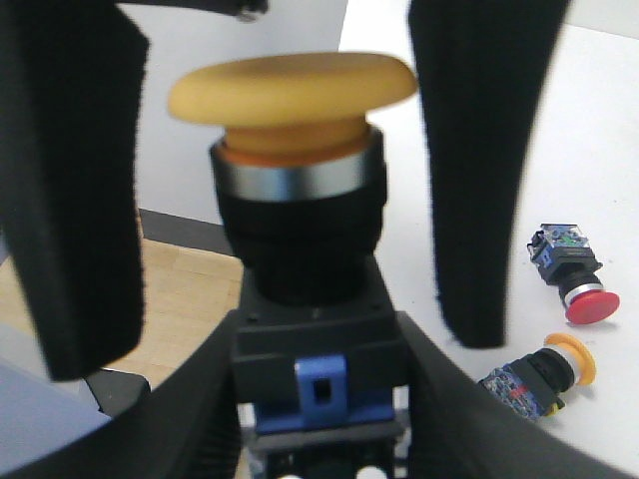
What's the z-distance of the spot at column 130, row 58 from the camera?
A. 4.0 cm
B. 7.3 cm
B
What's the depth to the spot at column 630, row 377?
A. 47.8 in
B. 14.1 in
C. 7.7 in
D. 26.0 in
B
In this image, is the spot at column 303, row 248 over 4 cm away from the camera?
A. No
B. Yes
B
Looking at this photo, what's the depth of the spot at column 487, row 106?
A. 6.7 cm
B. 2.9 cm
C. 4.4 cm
A
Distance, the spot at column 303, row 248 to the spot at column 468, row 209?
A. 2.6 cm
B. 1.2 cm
A
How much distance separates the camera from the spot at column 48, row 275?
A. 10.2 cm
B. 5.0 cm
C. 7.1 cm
C
